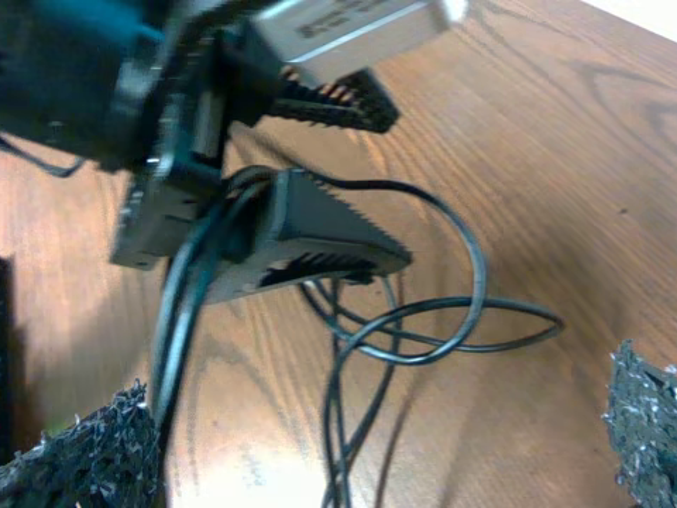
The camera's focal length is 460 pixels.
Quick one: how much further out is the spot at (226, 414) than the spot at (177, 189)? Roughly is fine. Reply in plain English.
Around 236 millimetres, I think.
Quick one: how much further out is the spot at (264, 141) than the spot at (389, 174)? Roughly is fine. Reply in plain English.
Around 75 millimetres, I think.
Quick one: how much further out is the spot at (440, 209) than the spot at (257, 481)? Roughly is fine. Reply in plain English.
Around 92 millimetres, I think.
